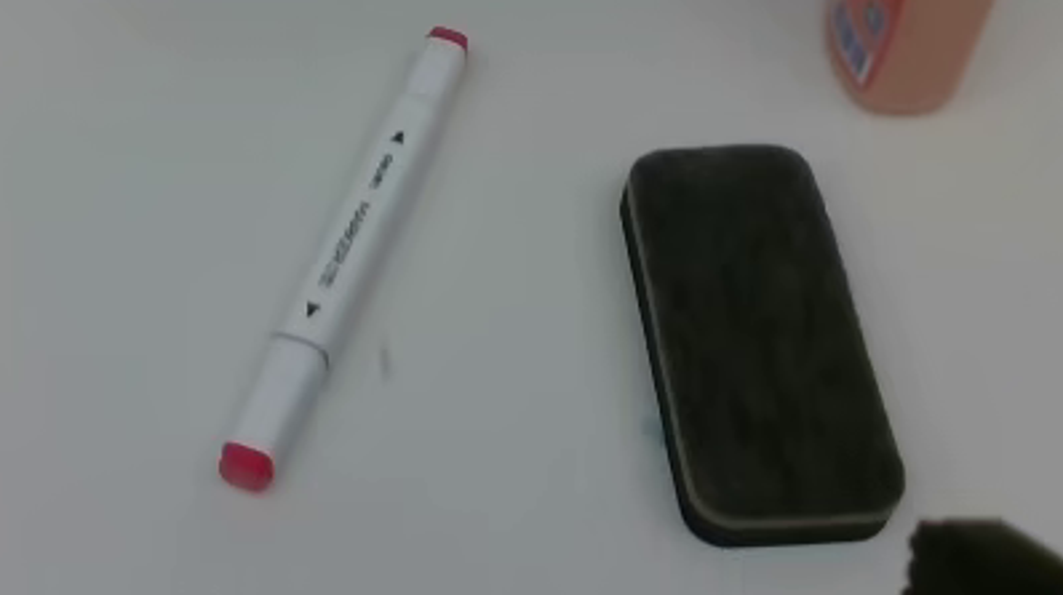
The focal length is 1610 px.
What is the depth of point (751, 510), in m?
0.373
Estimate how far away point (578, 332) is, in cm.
41.9
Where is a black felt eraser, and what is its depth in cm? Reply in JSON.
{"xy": [783, 457], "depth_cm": 38.0}
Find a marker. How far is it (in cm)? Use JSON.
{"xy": [308, 340], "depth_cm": 40.3}
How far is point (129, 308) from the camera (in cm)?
42.4
